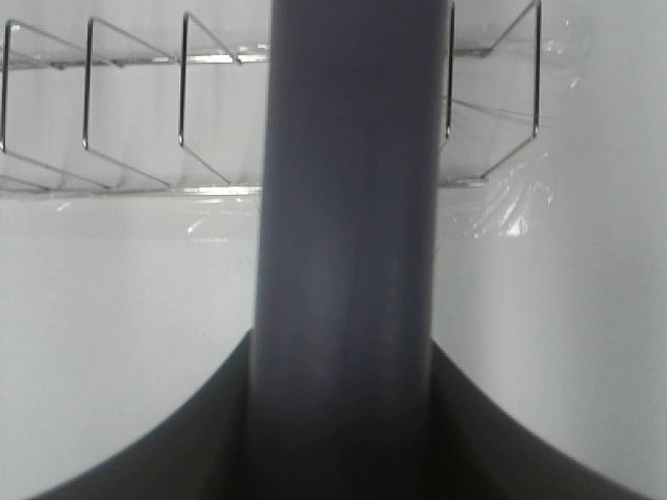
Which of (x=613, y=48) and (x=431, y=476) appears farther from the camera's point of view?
(x=613, y=48)

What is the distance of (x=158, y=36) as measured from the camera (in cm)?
31.8

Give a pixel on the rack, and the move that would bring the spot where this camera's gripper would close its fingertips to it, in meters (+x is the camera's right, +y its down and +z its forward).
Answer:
(136, 115), offset (-0.120, -0.102, 0.199)

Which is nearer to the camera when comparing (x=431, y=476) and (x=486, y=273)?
(x=431, y=476)

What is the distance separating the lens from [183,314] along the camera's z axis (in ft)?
1.048

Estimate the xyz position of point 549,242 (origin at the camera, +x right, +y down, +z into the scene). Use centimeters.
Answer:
(12.9, 0.6, 31.2)

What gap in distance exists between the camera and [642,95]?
1.015 ft

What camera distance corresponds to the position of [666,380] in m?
0.310

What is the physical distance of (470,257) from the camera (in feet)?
1.030

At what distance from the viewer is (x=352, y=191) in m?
0.079

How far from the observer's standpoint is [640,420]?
0.311 metres

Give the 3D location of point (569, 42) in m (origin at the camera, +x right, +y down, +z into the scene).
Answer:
(0.139, -0.112, 0.311)

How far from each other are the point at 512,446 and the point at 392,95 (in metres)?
0.053

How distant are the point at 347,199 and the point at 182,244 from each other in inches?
10.17

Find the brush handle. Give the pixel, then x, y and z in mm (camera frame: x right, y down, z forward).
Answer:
(349, 250), at (2, 3, 79)

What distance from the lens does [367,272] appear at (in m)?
0.079

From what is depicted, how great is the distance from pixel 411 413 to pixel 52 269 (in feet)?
0.984

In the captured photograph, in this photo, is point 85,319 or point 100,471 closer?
point 100,471

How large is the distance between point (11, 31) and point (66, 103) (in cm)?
5.7
